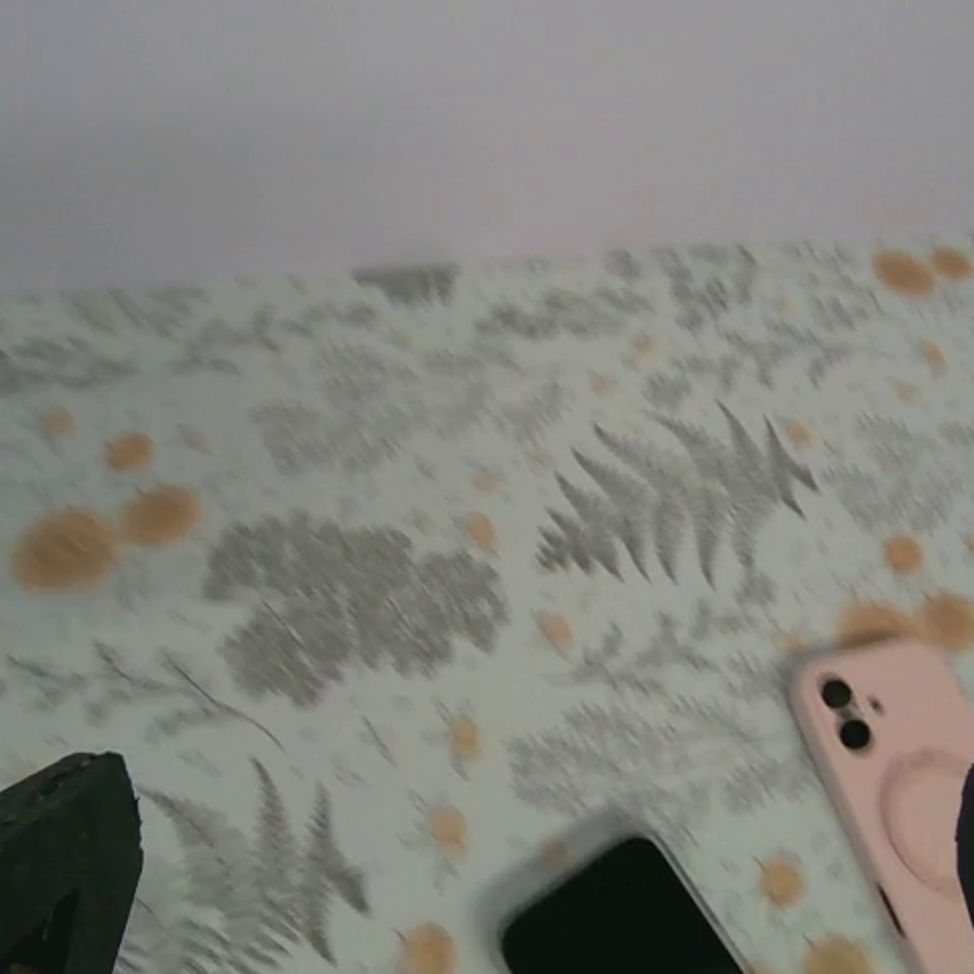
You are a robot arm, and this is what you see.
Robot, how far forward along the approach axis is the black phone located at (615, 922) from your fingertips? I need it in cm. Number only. 14.6
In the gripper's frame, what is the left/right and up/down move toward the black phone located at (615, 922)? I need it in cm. right: 2.6; down: 20.2
